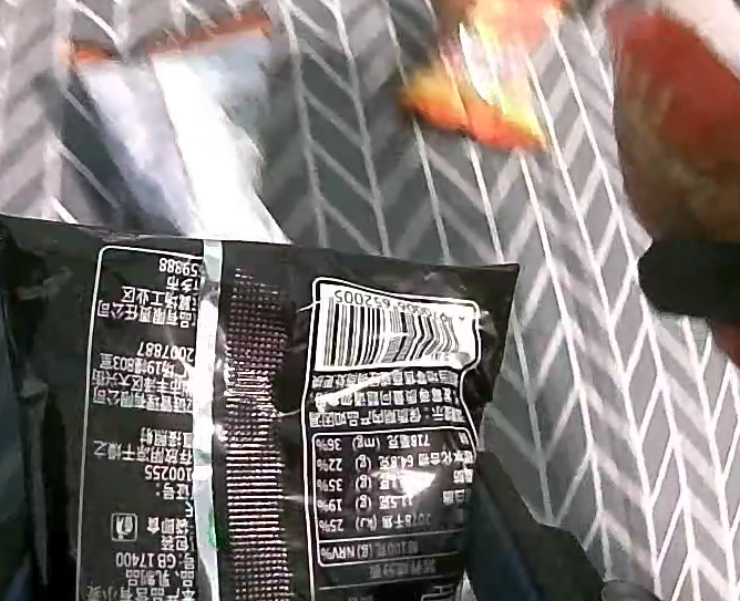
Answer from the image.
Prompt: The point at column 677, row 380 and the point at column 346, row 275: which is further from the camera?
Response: The point at column 677, row 380 is farther.

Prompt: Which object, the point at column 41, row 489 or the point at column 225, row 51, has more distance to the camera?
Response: The point at column 225, row 51.

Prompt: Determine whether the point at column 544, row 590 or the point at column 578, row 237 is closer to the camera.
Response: The closer one is the point at column 544, row 590.

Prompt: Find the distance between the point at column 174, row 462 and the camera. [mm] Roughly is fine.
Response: Its depth is about 88 mm.

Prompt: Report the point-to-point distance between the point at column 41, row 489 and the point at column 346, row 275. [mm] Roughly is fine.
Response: Roughly 55 mm in a straight line.

